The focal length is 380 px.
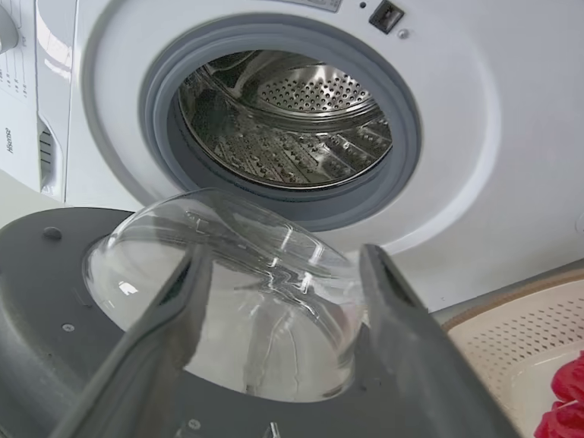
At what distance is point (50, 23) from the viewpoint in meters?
0.360

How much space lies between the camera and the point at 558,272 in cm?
56.9

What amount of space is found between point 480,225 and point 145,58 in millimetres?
459

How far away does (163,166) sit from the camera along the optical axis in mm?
531

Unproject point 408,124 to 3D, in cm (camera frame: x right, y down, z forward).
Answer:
(12.5, -10.2, 41.5)

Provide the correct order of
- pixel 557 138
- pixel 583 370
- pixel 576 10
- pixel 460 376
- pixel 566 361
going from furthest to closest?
pixel 566 361
pixel 583 370
pixel 557 138
pixel 576 10
pixel 460 376

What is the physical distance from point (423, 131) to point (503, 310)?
0.278 m

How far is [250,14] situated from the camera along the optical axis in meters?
0.345

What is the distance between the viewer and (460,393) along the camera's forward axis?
67 millimetres

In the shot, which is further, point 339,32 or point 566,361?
point 566,361

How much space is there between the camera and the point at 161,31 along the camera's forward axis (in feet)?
1.202

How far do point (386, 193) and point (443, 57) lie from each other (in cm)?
19.7

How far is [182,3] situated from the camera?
34.3cm

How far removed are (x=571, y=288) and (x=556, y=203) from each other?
0.103 meters

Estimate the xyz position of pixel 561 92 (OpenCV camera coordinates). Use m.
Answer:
(0.242, -0.114, 0.344)

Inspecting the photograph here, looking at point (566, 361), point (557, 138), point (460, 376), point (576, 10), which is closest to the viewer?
point (460, 376)

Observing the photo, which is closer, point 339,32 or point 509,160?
point 339,32

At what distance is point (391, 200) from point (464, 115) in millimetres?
155

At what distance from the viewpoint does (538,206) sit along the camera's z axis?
46.4 centimetres

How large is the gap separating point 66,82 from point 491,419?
0.492m

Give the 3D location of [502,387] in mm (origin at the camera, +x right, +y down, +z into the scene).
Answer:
(328, 264, 577)

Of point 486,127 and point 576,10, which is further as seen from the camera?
point 486,127

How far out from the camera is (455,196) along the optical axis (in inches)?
19.42
